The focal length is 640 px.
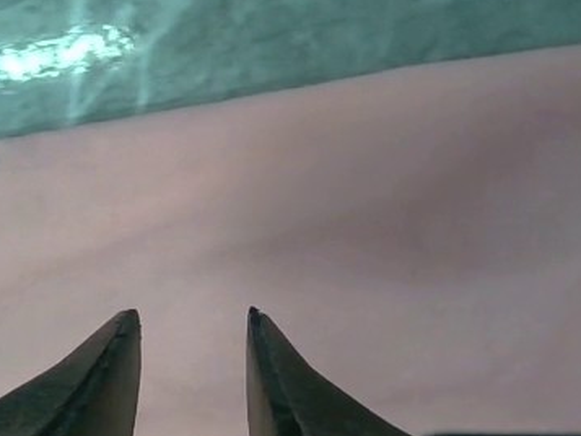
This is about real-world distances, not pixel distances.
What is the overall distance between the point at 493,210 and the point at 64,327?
139 mm

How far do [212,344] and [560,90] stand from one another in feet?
0.42

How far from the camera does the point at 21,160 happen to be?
0.19 meters

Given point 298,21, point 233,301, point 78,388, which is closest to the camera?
point 78,388

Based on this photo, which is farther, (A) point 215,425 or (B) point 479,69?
(A) point 215,425

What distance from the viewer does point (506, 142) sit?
0.629 ft

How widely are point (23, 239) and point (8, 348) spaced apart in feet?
0.13

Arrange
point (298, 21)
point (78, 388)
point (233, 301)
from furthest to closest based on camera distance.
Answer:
point (233, 301), point (298, 21), point (78, 388)

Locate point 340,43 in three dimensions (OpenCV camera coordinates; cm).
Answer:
(1.4, -4.8, 18.3)

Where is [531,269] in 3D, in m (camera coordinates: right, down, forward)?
(0.072, 0.016, 0.202)

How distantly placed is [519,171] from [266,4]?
0.09 metres

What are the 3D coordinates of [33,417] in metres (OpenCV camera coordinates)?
(-0.034, 0.027, 0.081)

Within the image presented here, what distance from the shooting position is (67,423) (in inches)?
3.20

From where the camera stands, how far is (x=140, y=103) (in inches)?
7.28

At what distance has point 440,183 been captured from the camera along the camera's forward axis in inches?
7.64

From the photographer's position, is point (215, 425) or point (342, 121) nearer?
point (342, 121)

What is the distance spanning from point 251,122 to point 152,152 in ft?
0.10

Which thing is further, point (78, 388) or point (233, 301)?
point (233, 301)

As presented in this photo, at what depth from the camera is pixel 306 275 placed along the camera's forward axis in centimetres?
20.0

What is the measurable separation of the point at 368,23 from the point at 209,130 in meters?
0.05

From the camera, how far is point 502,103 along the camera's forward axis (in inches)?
7.44

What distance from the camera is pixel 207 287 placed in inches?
7.88

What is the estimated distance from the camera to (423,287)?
0.20 metres
